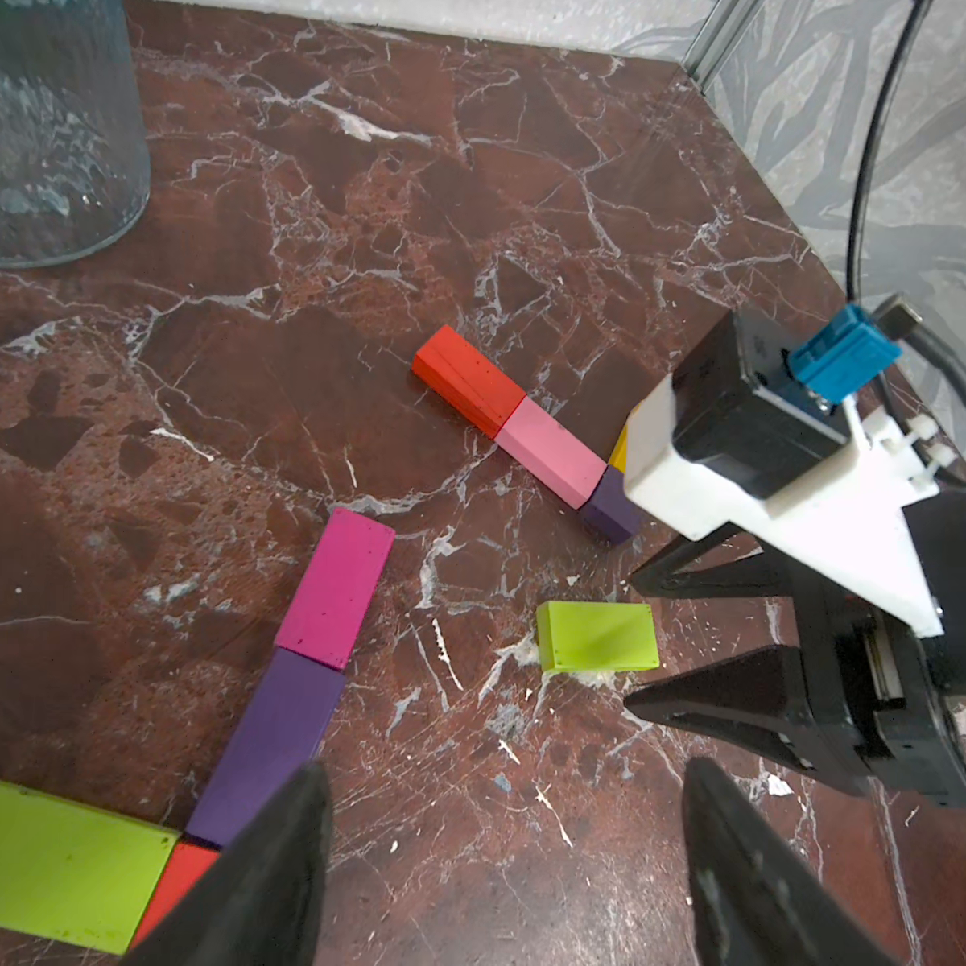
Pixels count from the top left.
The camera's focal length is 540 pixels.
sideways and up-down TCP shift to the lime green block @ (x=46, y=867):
14 cm to the left and 8 cm down
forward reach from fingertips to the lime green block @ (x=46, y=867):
3 cm
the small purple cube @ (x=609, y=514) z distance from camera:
30 cm
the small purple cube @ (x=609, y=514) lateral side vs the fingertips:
right
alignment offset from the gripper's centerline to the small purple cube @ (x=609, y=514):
6 cm to the right and 6 cm down
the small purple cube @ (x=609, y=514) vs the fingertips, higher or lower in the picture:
higher
